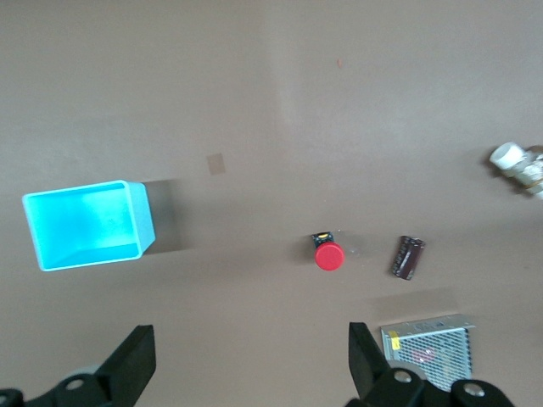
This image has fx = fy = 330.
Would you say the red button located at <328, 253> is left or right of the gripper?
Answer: right
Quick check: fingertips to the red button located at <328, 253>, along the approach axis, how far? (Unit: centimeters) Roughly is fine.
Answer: 27 cm
